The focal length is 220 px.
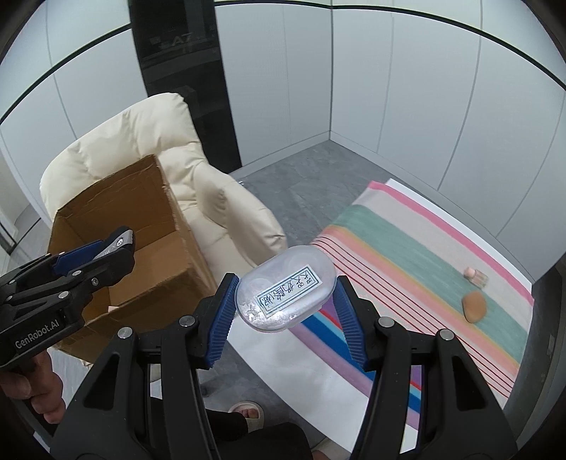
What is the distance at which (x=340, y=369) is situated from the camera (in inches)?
10.28

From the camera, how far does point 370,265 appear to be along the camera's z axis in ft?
1.22

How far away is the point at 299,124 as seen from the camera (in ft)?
4.33

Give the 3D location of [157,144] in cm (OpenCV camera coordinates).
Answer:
(-33.7, -21.1, 48.8)

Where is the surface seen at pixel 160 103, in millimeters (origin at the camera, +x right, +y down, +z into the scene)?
(-335, -326, 456)

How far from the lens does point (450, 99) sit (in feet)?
2.24

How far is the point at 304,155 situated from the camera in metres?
1.44

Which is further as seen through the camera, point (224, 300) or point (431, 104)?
point (431, 104)

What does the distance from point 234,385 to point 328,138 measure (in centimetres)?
164.9

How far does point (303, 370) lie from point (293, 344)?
1.76 inches

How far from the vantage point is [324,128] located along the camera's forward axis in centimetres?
148.5

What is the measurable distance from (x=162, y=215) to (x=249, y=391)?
626 millimetres

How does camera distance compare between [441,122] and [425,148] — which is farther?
[425,148]

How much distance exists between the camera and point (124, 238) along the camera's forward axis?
0.13 metres

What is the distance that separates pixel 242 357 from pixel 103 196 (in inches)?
16.18

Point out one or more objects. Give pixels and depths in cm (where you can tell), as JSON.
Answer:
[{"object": "brown oval sponge", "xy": [473, 306]}, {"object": "striped cloth", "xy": [424, 268], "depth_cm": 35.4}, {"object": "box", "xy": [141, 226], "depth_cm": 44.4}, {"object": "small pink-capped bottle", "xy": [475, 275]}, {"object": "white table", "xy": [300, 364], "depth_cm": 27.3}, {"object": "cream armchair", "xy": [141, 149], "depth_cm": 48.3}]

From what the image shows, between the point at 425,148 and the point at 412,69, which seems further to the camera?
the point at 425,148

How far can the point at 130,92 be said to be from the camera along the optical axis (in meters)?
0.61
